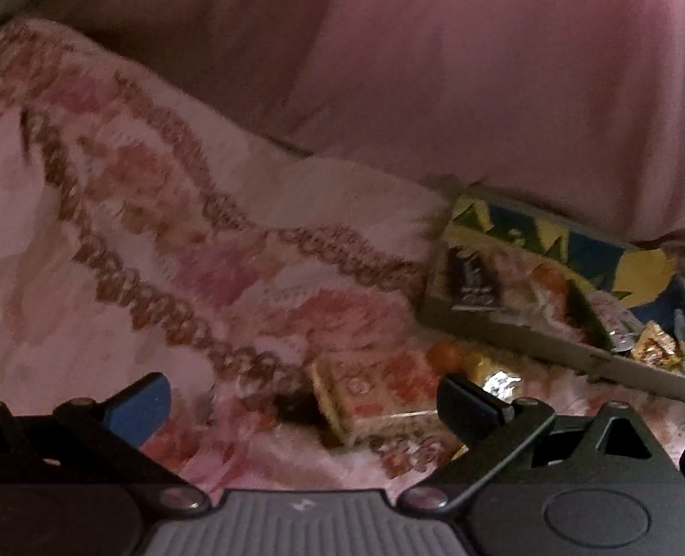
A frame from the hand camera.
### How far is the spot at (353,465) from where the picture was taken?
around 26.3 cm

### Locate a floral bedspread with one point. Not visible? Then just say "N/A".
(46,222)

